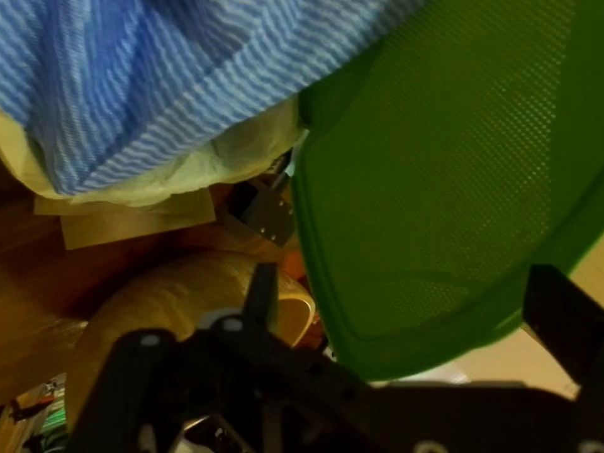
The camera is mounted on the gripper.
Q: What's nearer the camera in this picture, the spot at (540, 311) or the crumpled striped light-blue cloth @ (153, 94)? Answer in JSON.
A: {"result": "spot at (540, 311)"}
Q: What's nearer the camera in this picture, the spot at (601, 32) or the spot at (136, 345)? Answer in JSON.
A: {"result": "spot at (136, 345)"}
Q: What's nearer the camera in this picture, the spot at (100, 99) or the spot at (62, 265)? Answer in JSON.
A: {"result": "spot at (100, 99)"}
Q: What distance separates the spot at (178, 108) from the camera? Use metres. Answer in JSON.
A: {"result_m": 0.248}
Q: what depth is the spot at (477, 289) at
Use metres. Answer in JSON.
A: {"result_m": 0.250}
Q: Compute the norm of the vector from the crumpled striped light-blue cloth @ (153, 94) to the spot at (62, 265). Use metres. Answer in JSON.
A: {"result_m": 0.253}
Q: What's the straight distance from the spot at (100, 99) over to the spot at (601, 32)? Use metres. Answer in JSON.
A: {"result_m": 0.237}
